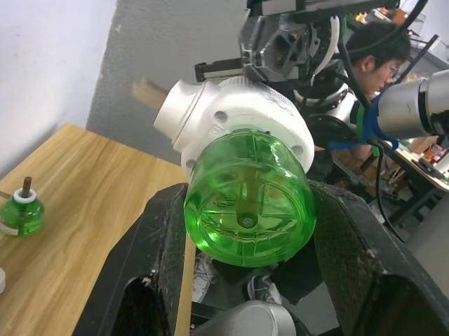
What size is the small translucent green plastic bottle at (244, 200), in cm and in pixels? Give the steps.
Real size ≈ 4.8 cm
Opposite edges: (222, 137), (268, 264)
Apparent size = √((268 - 222)² + (264 - 137)²) = 135 px
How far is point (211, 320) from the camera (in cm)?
41.3
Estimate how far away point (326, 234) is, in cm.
8.0
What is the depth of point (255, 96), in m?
0.109
